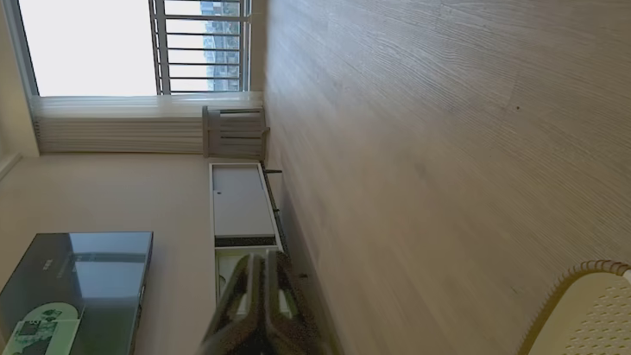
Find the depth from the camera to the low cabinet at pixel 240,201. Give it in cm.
238
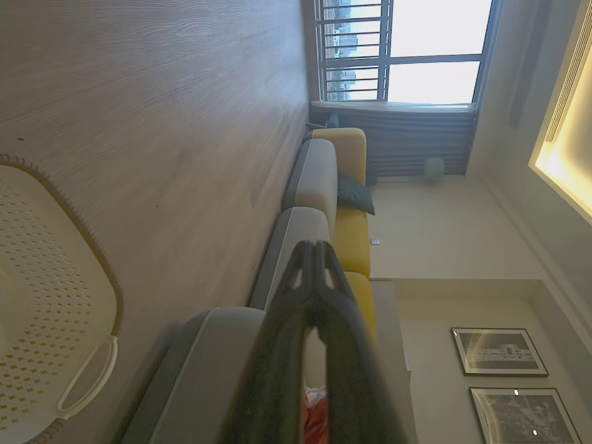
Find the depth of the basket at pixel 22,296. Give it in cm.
46
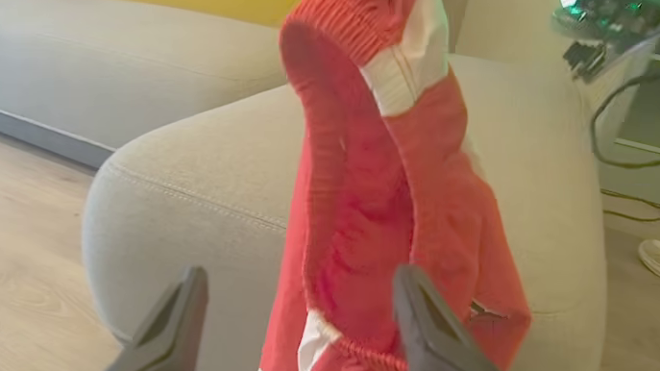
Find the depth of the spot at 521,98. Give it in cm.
93
